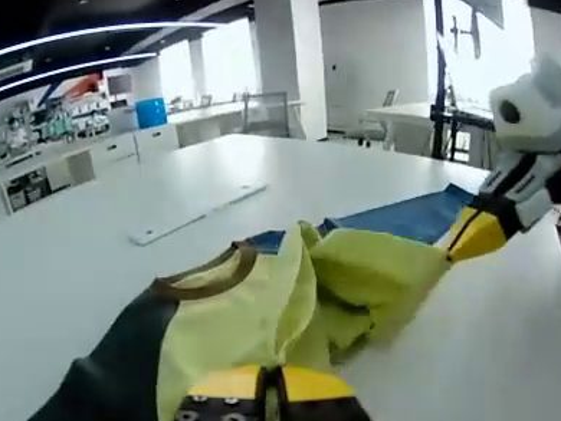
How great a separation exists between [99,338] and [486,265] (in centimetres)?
46.3

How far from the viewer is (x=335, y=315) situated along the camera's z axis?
231mm

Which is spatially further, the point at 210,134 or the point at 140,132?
the point at 210,134

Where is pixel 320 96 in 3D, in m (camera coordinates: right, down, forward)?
(0.641, -1.831, 4.619)

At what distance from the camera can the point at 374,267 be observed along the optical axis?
221 mm

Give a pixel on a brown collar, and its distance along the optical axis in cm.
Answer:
(212, 276), 33.8 cm

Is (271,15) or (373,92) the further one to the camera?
(373,92)

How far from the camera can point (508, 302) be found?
255 millimetres

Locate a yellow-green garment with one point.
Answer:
(255, 312)

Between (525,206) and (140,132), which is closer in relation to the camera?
(525,206)

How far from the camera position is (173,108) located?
535.8cm

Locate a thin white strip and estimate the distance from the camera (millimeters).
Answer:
(197, 211), 525 millimeters

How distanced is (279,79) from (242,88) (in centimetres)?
156.2

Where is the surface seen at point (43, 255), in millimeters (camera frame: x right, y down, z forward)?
(-421, 69, 416)

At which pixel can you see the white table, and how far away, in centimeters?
(25,290), 31.9 centimeters

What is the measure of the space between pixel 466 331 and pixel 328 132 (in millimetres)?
5316

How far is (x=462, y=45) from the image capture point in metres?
1.510

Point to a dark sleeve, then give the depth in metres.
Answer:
(68, 420), 0.156 metres

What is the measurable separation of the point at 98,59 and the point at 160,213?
733.5cm

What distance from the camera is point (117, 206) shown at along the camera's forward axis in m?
0.598

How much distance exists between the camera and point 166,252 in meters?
0.405

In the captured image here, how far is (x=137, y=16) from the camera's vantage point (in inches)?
169.00
